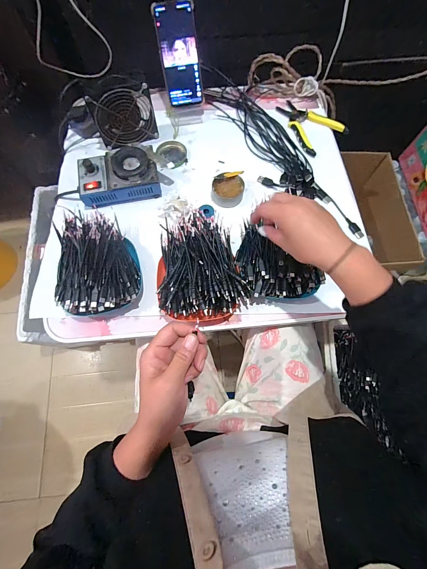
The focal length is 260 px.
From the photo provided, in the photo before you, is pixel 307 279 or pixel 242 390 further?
pixel 242 390

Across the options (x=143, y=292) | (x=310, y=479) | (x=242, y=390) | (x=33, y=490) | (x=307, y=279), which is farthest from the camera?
(x=33, y=490)

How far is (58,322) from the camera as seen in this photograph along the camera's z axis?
443mm

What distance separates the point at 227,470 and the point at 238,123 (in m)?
0.652

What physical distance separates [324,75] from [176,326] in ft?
2.240

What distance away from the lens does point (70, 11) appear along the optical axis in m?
0.476

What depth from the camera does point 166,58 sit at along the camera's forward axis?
52.7cm

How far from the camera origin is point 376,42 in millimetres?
570

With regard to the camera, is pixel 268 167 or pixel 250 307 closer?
pixel 250 307

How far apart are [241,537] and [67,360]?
0.877m

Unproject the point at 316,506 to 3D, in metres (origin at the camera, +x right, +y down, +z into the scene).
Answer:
(0.087, 0.186, 0.216)

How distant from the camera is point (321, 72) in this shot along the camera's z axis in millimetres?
596

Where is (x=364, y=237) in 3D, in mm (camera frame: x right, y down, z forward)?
(289, -90, 492)

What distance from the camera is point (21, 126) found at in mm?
635

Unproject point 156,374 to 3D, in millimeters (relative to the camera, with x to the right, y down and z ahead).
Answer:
(-62, 97, 278)

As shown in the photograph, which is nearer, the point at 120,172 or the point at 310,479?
the point at 310,479

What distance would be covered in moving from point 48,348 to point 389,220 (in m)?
1.221

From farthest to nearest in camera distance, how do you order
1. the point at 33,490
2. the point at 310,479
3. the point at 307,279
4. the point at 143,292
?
the point at 33,490
the point at 143,292
the point at 307,279
the point at 310,479

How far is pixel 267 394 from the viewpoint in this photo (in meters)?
0.469

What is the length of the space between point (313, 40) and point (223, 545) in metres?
0.852

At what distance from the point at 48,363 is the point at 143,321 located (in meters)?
0.730

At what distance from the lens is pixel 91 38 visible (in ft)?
1.685

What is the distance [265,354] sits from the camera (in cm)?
47.6
